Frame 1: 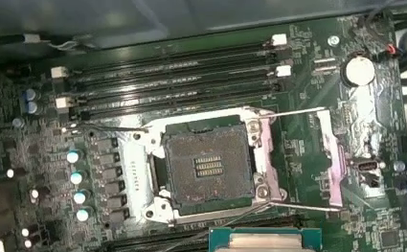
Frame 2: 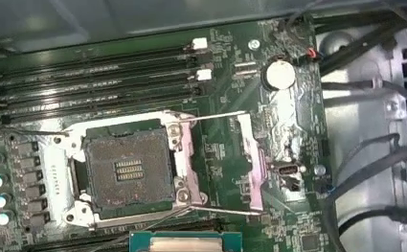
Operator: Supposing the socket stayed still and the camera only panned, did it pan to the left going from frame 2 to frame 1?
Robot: Yes.
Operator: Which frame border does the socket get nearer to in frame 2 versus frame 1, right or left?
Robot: Left.
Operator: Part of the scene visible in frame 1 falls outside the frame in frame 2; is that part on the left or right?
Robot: Left.
